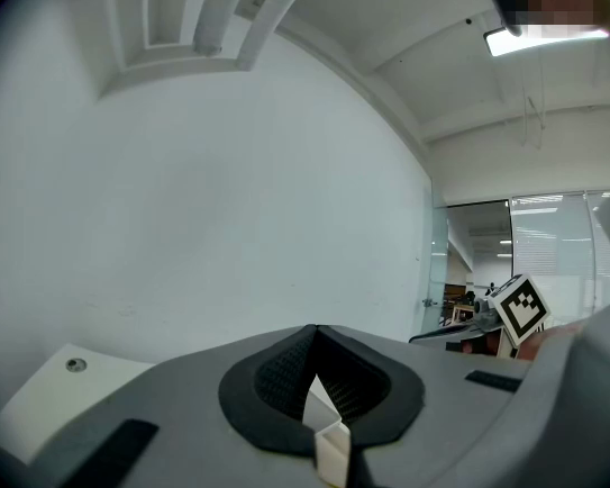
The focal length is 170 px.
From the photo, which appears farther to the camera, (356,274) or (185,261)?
(356,274)

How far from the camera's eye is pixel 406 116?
69.38 inches

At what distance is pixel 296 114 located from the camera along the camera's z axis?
72.2 cm

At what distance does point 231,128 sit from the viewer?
1.871ft

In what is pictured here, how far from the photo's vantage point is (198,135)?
50.5cm

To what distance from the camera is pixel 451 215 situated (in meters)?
2.831

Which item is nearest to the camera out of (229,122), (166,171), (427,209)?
(166,171)

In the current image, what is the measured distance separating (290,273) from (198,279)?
0.355m

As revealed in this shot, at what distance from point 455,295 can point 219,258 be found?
7289 millimetres

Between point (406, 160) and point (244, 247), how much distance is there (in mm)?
1621

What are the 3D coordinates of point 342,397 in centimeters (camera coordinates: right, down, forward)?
(2.0, 8.9, 7.7)

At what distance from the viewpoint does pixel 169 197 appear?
470 millimetres

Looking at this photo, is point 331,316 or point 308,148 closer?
point 308,148

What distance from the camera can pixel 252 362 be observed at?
6.7cm

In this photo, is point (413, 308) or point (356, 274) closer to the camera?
point (356, 274)

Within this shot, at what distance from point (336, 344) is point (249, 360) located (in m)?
0.047

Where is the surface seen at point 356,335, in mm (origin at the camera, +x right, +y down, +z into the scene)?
(31, 56, 92)

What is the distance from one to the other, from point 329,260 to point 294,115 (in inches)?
29.46

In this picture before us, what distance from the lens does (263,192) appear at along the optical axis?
64.9 centimetres

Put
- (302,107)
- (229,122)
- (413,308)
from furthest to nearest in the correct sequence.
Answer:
(413,308)
(302,107)
(229,122)

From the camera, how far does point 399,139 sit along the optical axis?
1.320 metres

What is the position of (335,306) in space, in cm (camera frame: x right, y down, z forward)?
(15.6, 32.6, 84.2)

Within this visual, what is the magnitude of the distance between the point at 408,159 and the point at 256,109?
4.825ft
